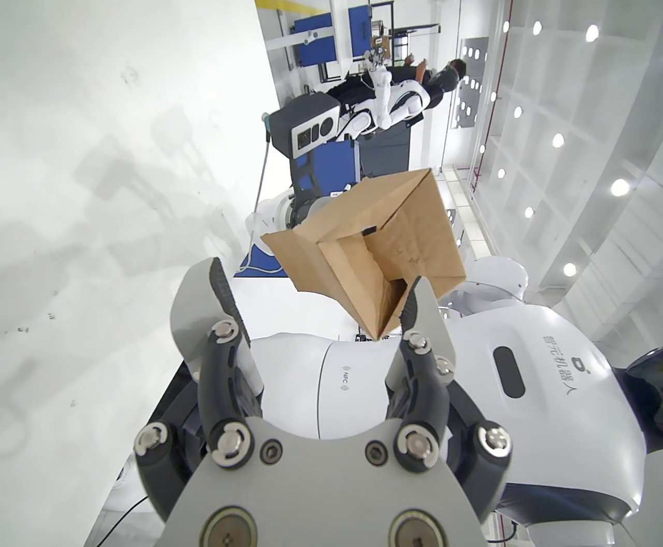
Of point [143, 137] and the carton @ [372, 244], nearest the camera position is the carton @ [372, 244].
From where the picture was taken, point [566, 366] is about 27.7cm away.
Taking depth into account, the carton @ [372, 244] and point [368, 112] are 253.0cm apart.
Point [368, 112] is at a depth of 218.8cm.
